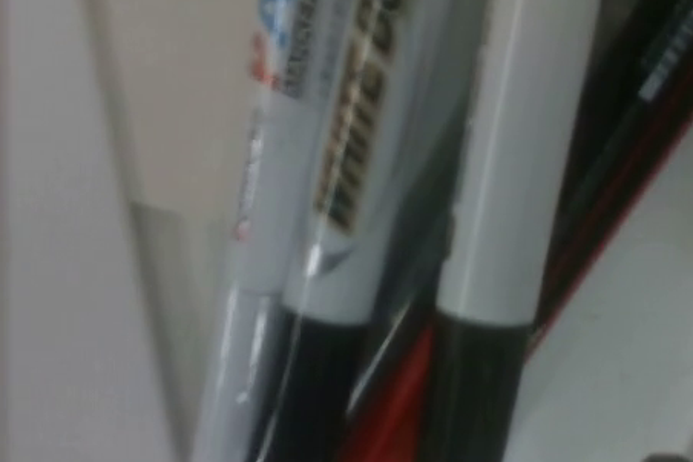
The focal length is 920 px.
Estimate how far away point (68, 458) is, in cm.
18.2
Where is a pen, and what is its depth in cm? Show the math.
Pixel: (402, 2)
Edge pixels: (307, 219), (388, 239)
Span in pixels = sqrt((388 - 307)**2 + (239 - 219)**2) = 83 px
Real span ~ 1.4 cm
Distance from the camera = focal length * real span / span in pixels = 920 * 1.4 / 83 = 15.5 cm
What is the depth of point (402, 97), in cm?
14.5
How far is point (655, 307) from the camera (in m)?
0.177
